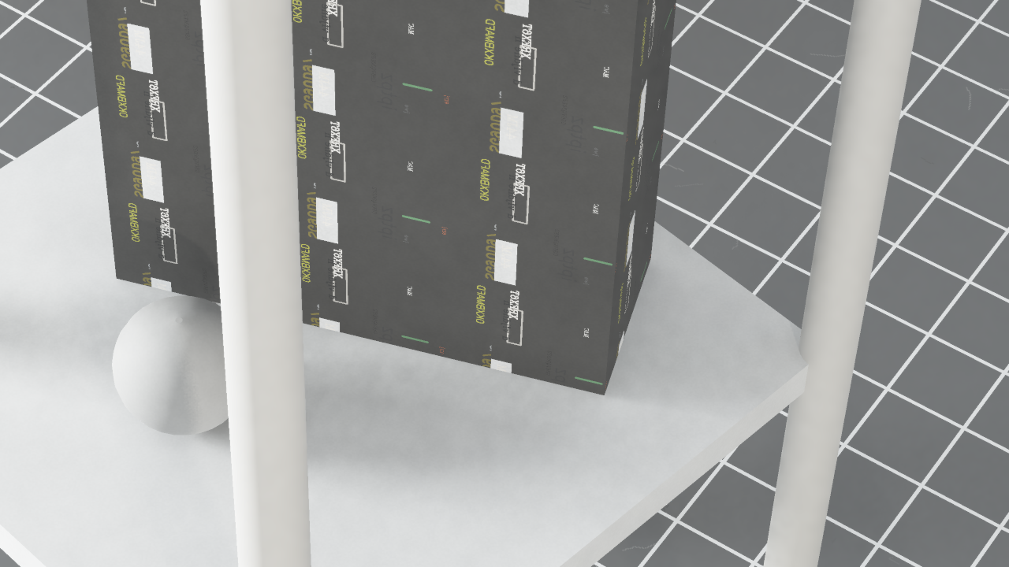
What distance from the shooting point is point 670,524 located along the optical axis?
132.6 centimetres

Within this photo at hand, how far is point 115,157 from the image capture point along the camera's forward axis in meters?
0.926

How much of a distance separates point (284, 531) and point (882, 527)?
0.629 meters

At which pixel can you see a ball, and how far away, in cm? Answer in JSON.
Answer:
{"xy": [173, 365], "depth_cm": 90.0}

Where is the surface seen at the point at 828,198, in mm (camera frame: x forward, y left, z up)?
(901, -97, 25)

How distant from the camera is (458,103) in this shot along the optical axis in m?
0.865

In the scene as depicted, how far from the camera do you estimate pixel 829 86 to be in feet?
4.942

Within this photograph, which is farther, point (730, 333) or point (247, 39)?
point (730, 333)

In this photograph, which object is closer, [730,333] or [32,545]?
[32,545]

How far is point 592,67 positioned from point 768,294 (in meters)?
0.589

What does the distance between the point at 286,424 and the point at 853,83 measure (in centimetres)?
23.1

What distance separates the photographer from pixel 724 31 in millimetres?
1530

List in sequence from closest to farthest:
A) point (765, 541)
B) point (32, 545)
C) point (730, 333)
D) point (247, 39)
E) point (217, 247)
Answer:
point (247, 39) → point (217, 247) → point (32, 545) → point (730, 333) → point (765, 541)

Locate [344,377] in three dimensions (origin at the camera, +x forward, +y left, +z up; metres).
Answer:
(0.948, 0.051, -0.030)

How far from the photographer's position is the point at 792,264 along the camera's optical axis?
4.686 ft

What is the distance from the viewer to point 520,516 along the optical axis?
0.915 metres

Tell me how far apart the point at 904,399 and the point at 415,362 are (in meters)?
0.474

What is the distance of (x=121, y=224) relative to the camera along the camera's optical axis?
3.115 feet
